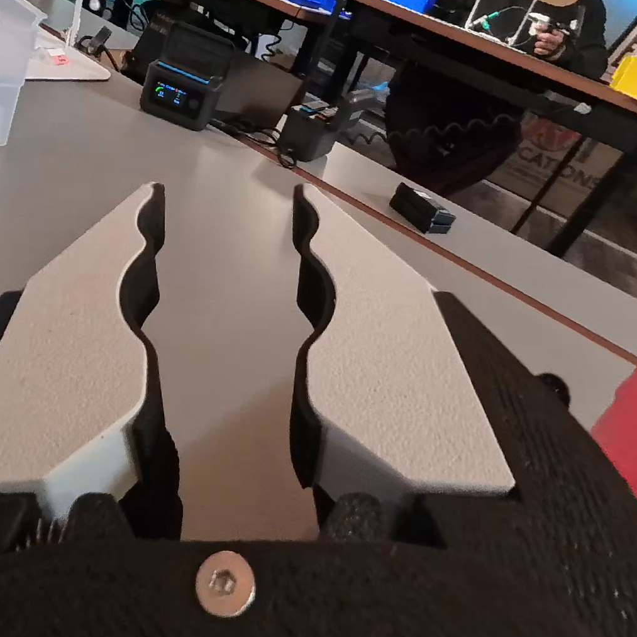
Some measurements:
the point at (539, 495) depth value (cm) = 7.2
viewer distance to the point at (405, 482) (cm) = 7.0
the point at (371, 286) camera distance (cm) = 9.8
